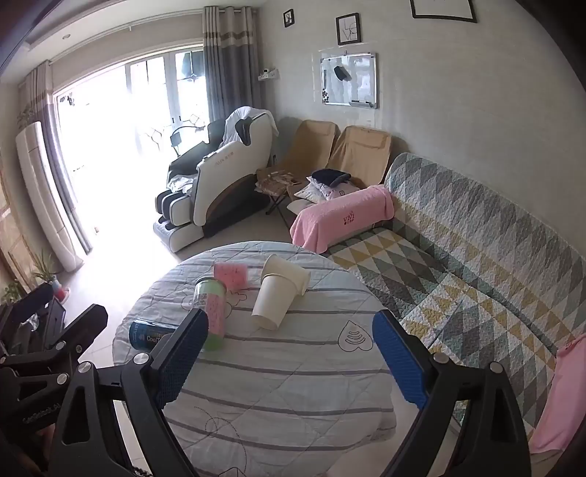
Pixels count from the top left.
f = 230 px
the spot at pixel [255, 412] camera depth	11 inches
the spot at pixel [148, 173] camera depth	92 inches
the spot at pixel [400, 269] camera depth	39 inches
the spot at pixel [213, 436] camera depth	9 inches
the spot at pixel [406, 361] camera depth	3 inches
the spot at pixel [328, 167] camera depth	68 inches
